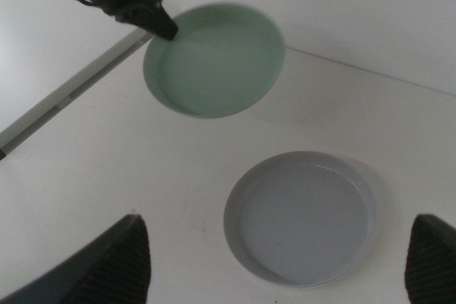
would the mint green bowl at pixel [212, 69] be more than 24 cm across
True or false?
False
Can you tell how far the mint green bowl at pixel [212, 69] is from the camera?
About 53.8 cm from the camera.
